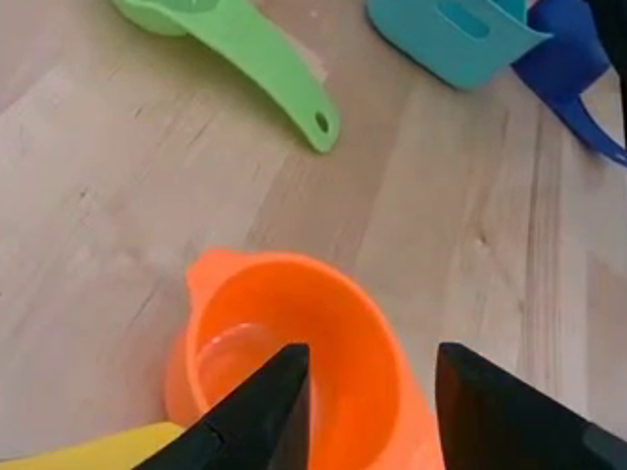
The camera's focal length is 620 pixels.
### In your own frame, how far and which ways do you need to move to touch the light blue cup at (453, 33) (centimetres)? Count right and up and forward as positive.
+6.6, +5.7, +26.6

### Along the gripper's pointing direction, how far is the fingertip plane from the orange measuring cup at (272, 299) (centimetres)?
9.0

### How far to the left or right of where the gripper is pointing is the orange measuring cup at (272, 299) (centimetres)? Count right as positive.
-2.4

